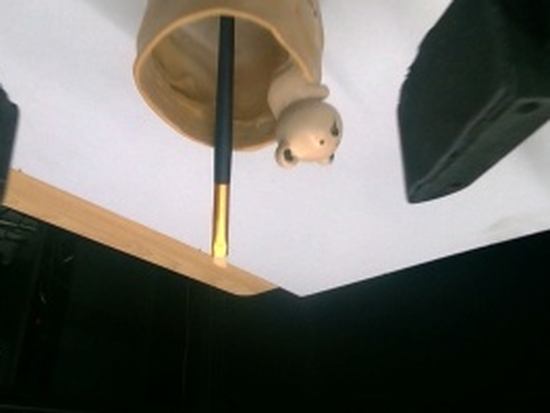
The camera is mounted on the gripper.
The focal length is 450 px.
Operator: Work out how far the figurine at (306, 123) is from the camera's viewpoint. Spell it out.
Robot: Seventeen centimetres.
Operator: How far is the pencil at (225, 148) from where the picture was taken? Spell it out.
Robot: Twenty centimetres.
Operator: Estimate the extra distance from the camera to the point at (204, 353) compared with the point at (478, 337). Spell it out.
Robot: Fifty-one centimetres.
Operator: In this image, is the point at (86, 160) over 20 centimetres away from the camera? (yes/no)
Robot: Yes.
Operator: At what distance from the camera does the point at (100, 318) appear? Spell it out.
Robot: One hundred forty-six centimetres.
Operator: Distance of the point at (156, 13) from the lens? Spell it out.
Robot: Sixteen centimetres.
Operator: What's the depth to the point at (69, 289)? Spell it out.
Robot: One hundred forty-five centimetres.
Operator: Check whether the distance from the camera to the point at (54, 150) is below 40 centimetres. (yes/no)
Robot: Yes.
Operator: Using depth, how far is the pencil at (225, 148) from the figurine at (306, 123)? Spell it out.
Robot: Four centimetres.
